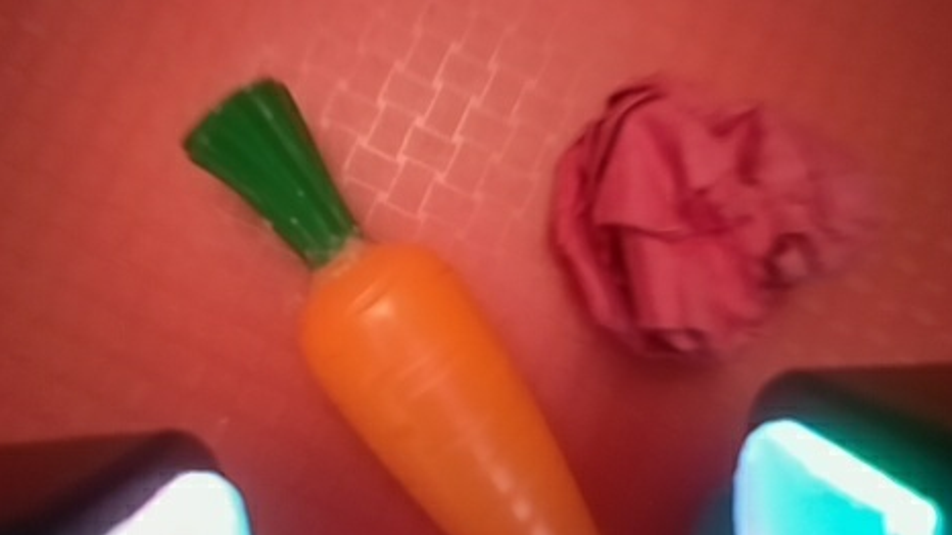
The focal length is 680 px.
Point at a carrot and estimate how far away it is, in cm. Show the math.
Position in the image: (444, 429)
Opposite edges: (368, 445), (505, 353)
Size in pixels = sqrt((505 - 368)^2 + (445 - 353)^2) = 165 px
Actual size ≈ 2.7 cm
Depth = focal length * actual size / size in pixels = 680 * 2.7 / 165 = 11.1 cm
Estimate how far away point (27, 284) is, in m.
0.123
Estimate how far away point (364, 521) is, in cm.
12.5
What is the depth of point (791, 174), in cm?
10.5
